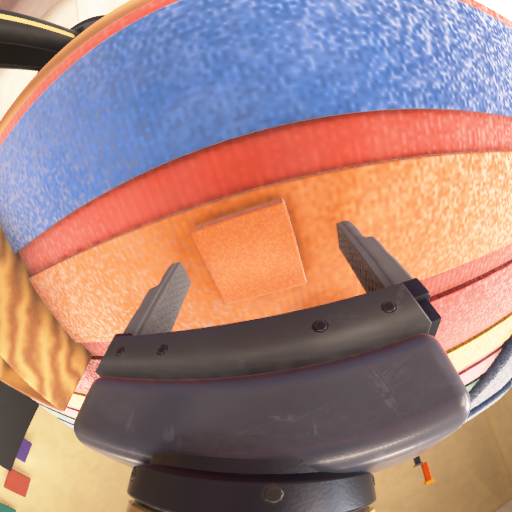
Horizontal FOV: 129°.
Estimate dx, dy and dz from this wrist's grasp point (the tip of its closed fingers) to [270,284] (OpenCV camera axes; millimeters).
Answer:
(10, 23, 23)

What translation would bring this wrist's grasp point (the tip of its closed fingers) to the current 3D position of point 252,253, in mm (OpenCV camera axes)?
(-4, -1, 9)

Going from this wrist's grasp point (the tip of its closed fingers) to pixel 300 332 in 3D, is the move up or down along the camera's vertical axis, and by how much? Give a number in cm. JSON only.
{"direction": "down", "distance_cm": 2.2}

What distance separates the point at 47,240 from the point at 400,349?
0.31 m

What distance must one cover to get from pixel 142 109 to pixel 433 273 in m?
0.30

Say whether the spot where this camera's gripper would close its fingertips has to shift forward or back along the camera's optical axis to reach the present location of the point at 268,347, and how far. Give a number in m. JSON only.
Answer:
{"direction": "back", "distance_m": 0.098}

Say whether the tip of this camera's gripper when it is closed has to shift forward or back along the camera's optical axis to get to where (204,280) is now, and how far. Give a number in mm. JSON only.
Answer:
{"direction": "forward", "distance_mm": 38}

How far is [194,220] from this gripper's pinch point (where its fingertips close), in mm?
56

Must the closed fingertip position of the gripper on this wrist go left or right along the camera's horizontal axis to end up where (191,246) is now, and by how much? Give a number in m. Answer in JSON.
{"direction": "left", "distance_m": 0.053}

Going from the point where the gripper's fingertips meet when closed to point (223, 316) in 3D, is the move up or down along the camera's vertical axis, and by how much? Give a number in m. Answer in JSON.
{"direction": "down", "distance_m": 0.059}

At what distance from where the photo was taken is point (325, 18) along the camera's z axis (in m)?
0.09

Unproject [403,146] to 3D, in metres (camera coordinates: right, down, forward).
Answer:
(0.117, -0.087, 0.140)

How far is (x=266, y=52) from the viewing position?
107 mm

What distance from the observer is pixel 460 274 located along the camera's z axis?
0.20 meters

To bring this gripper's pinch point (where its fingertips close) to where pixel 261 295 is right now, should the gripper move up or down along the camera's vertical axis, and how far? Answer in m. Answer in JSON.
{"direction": "down", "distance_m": 0.036}

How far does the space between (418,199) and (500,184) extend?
134 millimetres

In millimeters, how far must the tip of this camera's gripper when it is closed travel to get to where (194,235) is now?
48

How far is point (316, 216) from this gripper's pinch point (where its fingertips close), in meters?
0.05

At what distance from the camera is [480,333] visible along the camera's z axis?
264 mm

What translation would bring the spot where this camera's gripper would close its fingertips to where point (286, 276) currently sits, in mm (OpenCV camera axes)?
(22, 17, 19)
